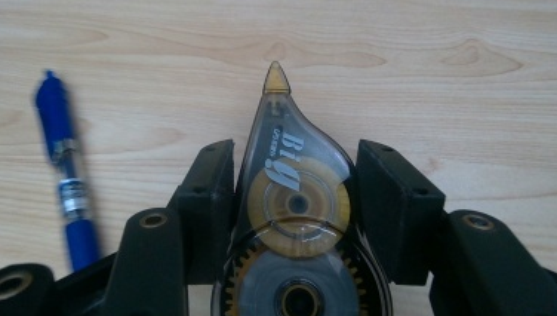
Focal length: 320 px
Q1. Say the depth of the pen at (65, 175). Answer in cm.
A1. 13.4 centimeters

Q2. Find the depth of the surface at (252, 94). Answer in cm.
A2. 16.3 centimeters

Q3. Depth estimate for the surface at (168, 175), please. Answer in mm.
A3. 144 millimeters

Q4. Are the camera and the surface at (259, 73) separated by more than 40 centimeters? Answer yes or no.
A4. no

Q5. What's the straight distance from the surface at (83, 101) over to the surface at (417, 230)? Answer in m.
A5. 0.169 meters

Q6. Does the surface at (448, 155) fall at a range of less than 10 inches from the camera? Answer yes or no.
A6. yes

